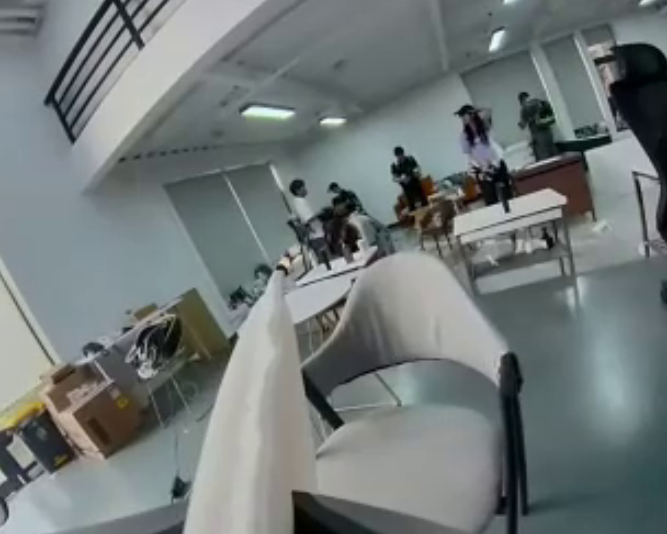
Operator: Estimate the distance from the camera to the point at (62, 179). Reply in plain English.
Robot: Looks like 9.9 ft.
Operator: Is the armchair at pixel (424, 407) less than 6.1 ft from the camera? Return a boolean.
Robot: true
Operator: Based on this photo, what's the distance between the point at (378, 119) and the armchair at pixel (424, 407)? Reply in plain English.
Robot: approx 21.7 ft
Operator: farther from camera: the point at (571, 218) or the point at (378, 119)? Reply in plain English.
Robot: The point at (378, 119) is further away.
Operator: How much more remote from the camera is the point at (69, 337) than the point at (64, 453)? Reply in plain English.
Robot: Close to 1.8 ft.
